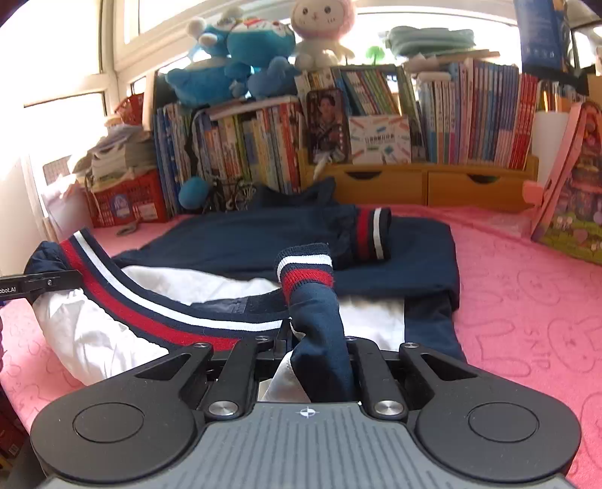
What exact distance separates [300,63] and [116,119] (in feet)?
1.660

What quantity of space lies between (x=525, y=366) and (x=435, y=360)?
0.574ft

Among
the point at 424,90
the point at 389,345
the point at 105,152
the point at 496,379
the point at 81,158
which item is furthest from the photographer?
the point at 81,158

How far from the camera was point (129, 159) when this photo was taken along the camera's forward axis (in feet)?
1.805

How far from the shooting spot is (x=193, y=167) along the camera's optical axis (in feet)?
1.971

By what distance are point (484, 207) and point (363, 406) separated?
20.94 inches

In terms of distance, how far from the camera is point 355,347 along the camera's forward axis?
93 mm

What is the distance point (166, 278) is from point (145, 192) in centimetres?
44.6

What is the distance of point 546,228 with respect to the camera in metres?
0.312

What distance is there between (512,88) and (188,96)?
2.297ft

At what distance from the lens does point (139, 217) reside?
670 millimetres

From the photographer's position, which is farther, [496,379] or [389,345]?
[389,345]

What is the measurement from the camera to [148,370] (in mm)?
69

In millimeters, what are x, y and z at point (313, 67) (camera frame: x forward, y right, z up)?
(511, 12, 417)

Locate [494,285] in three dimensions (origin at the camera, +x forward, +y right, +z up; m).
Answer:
(0.272, 0.215, -0.030)

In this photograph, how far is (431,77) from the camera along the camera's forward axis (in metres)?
0.409

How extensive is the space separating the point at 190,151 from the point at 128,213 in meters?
0.278

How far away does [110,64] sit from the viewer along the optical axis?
2.151 ft

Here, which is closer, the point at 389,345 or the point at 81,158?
the point at 389,345

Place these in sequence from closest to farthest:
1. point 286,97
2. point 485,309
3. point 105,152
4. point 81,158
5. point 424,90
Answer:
point 485,309
point 424,90
point 286,97
point 105,152
point 81,158

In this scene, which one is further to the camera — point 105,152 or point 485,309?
point 105,152

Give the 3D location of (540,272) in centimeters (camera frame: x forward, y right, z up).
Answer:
(27.4, 30.0, -1.7)

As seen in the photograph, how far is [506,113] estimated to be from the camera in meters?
0.400
